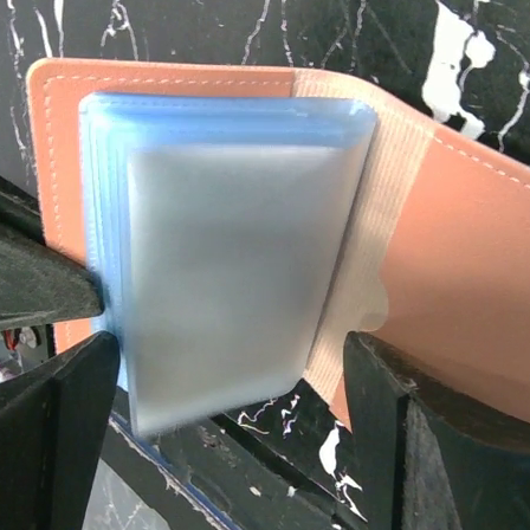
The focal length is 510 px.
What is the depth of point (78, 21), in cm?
24.0
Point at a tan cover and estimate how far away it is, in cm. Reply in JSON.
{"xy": [510, 279], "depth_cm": 11.5}
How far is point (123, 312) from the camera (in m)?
0.130
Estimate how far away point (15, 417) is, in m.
0.086
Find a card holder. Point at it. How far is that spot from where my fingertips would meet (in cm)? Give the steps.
Where the fingertips would meet: pixel (228, 343), depth ≈ 14.9 cm
Card holder: pixel (221, 176), depth ≈ 11.4 cm
Forward = object depth − fingertip depth = 11.4 − 14.9 = -3.5 cm
Right of the fingertips ≈ 0.0 cm
Down from the fingertips ≈ -4.1 cm
Straight-line distance = √(forward² + right² + down²) = √((-3.5)² + 0.0² + (-4.1)²) = 5.4 cm
